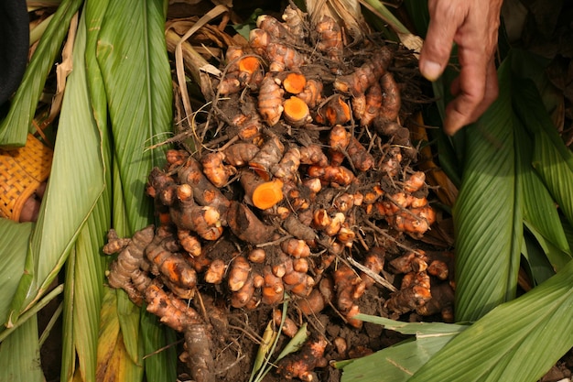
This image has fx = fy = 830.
1. Before I pick it up, is the turmeric root at (128, 260) wider than 2 centimetres?
[a] No
[b] Yes
b
2. need distance the broad green leaf at (488, 211) to the turmeric root at (128, 260)
[a] 78.2 centimetres
[b] 37.8 centimetres
b
